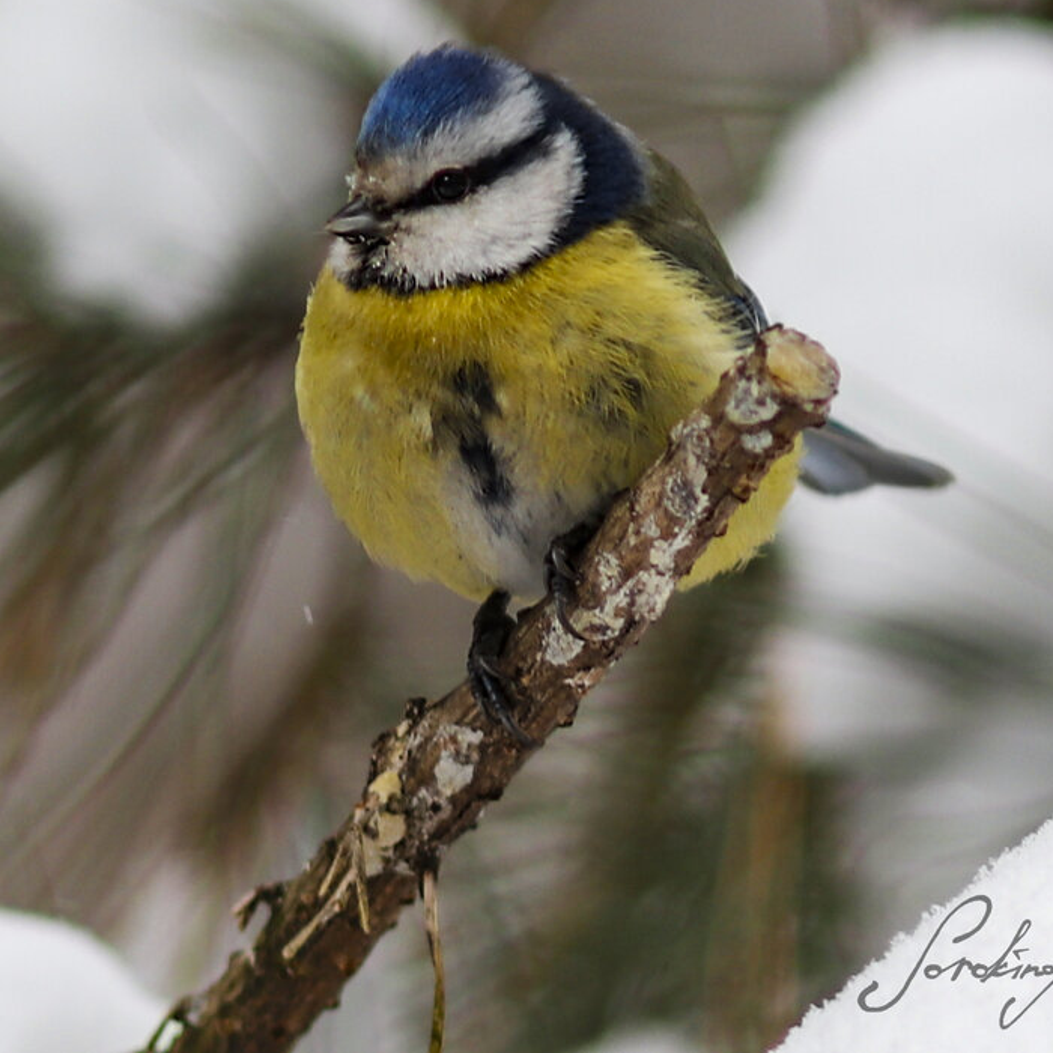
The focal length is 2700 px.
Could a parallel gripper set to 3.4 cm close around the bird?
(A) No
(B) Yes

A

